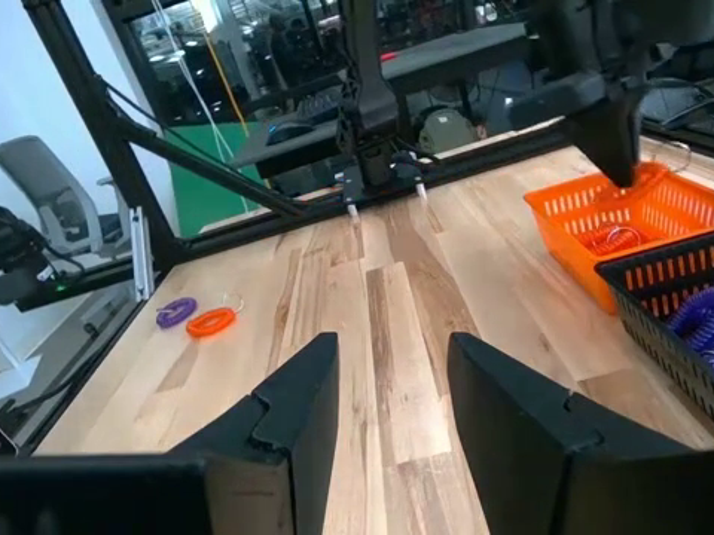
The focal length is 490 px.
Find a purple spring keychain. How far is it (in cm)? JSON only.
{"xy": [179, 309], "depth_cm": 59.6}
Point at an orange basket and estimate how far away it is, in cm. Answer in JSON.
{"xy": [659, 213], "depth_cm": 41.4}
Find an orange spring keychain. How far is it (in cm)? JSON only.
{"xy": [216, 320], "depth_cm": 54.5}
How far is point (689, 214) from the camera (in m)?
0.377
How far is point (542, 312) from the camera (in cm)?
37.7
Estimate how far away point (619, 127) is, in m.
0.350
